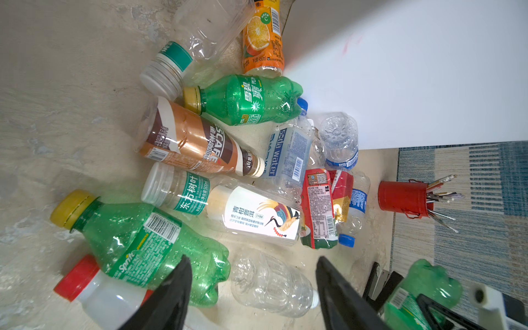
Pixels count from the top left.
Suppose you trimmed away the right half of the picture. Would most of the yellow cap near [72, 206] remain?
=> yes
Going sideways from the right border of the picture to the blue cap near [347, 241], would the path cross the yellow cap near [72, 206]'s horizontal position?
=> no
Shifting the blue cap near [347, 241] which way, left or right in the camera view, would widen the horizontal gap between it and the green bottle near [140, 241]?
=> right
